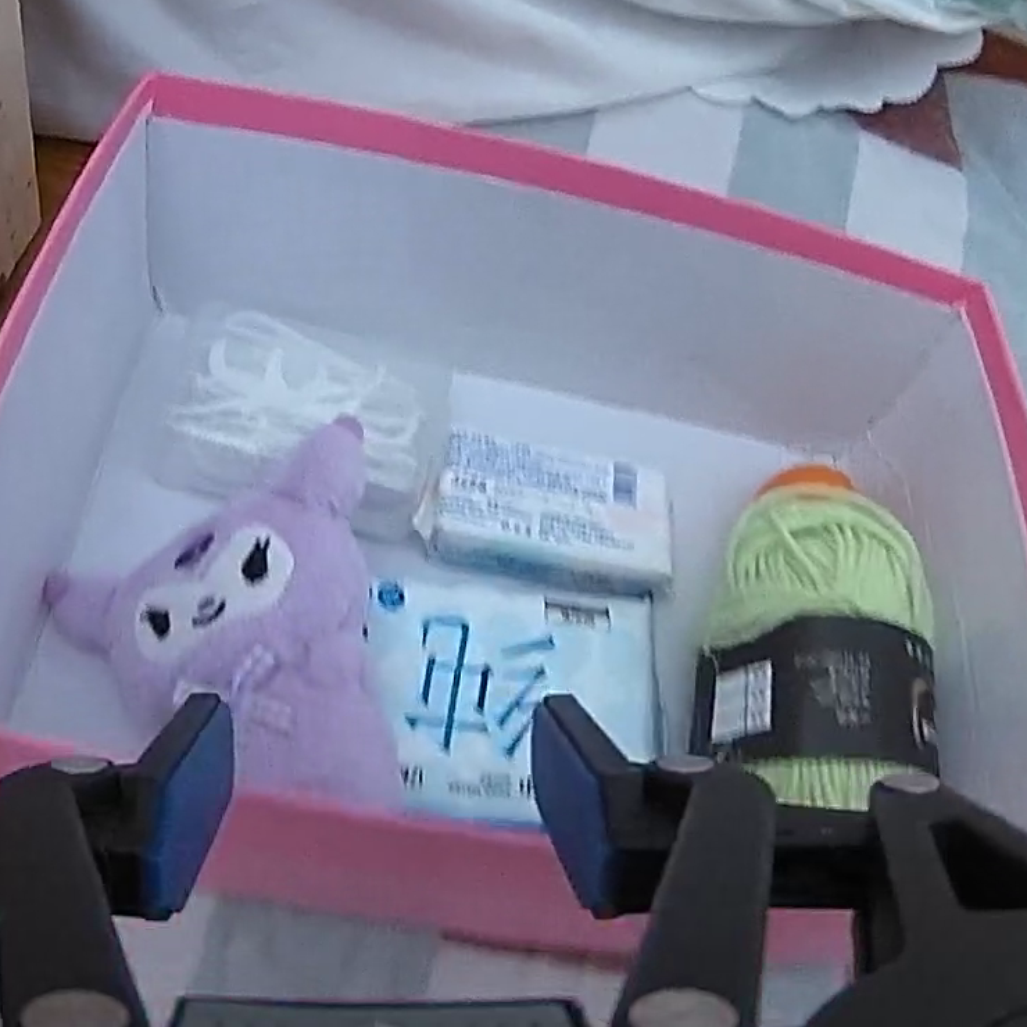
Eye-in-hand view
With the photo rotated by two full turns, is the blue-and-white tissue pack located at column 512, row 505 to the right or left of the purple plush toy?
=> right
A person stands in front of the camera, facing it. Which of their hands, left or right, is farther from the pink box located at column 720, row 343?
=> right
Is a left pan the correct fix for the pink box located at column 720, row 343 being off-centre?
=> no
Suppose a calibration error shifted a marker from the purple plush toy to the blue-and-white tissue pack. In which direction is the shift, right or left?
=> right
